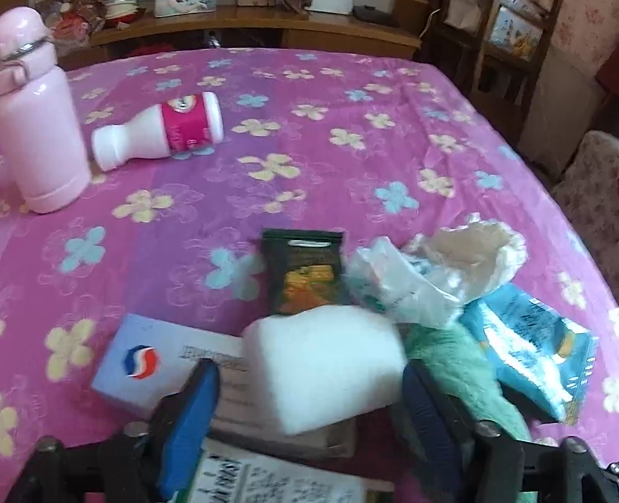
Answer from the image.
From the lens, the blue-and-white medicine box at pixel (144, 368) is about 12.7 cm away.
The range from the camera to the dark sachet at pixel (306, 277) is 16.1 cm.
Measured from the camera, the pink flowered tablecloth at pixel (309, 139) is 30.3 cm away.
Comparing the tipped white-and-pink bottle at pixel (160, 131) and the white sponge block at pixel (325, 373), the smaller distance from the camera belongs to the white sponge block.
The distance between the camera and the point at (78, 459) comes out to 5.7 cm.
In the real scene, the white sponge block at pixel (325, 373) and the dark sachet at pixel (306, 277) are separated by 6.3 cm, point to point.
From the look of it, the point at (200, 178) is 24.5 cm from the camera.
